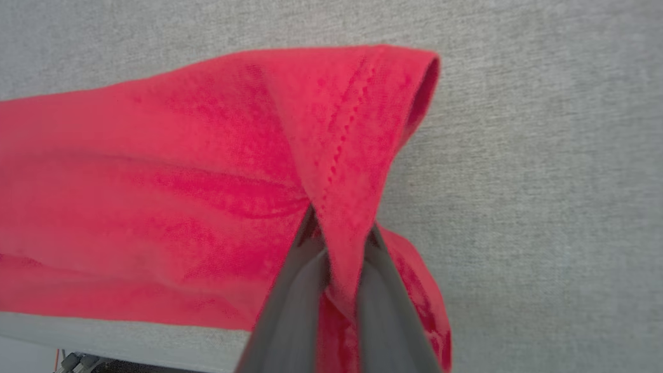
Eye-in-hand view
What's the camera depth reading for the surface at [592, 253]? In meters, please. 0.116 metres
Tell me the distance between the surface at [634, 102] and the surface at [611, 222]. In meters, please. 0.044 metres
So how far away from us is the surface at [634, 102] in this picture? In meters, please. 0.107 metres
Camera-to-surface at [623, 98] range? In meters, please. 0.108 metres
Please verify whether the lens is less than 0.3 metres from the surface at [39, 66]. yes
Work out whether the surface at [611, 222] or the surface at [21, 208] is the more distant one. the surface at [21, 208]
